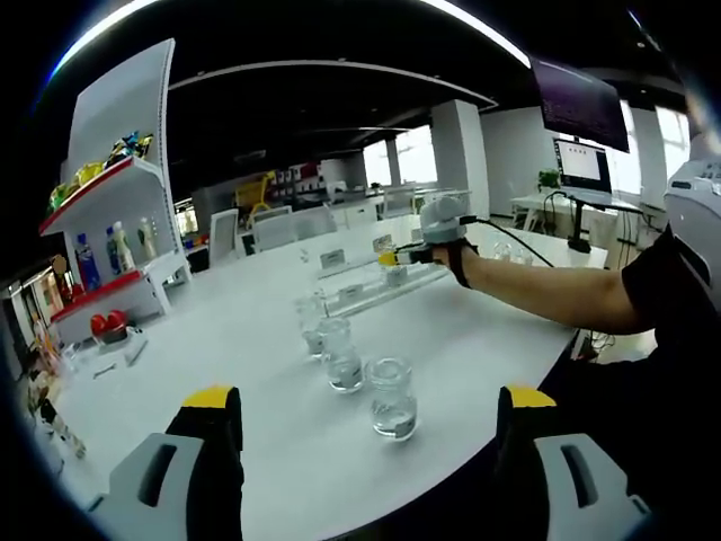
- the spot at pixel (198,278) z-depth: 899 mm
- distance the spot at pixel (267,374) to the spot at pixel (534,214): 2533 mm
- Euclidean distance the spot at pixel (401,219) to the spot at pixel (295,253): 705 mm
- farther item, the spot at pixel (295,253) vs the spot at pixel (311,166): The spot at pixel (311,166)
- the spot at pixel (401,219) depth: 1419 mm
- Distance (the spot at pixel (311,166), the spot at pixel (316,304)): 5749 mm
